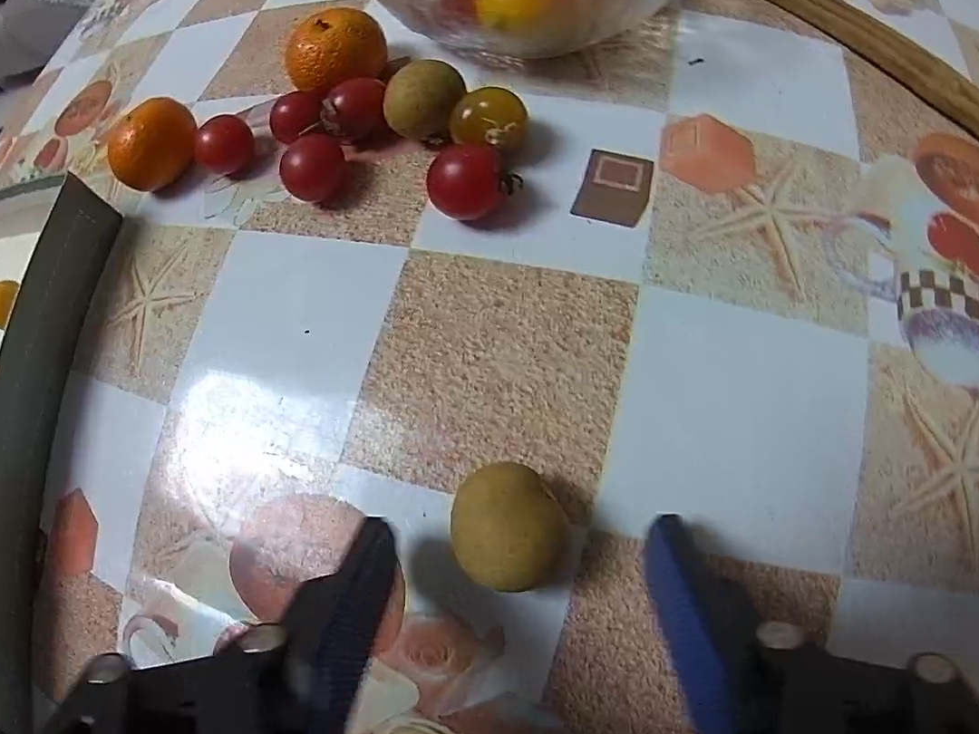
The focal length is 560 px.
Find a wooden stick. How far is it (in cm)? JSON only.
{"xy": [861, 34], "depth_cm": 15.1}
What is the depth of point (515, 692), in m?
0.119
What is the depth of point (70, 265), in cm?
15.7
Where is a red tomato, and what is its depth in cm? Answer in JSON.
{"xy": [313, 165], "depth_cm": 15.1}
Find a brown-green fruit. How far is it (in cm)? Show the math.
Location: (509, 525)
Edges: (509, 462), (509, 591)
Size in the image = 591 - 462 = 129 px
True size: about 2.7 cm
Distance = focal length * true size / size in the image = 560 * 2.7 / 129 = 11.7 cm
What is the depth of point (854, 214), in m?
0.141
